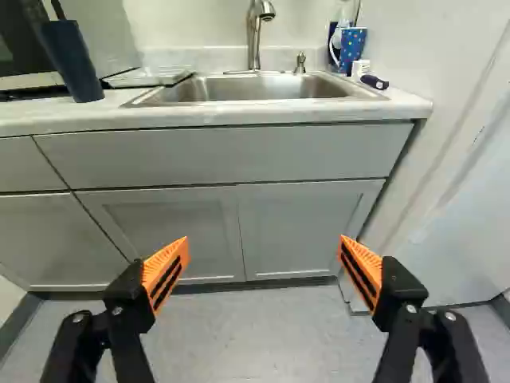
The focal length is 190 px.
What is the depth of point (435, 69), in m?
0.397
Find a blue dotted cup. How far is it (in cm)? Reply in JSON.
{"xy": [351, 46], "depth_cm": 65.6}
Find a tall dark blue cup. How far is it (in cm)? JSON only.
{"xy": [71, 63], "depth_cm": 40.0}
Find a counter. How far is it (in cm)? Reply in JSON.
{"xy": [223, 117], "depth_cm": 40.6}
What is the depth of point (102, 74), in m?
0.556
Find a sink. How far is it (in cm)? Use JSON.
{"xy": [260, 88], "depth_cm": 74.4}
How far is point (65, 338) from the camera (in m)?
0.089
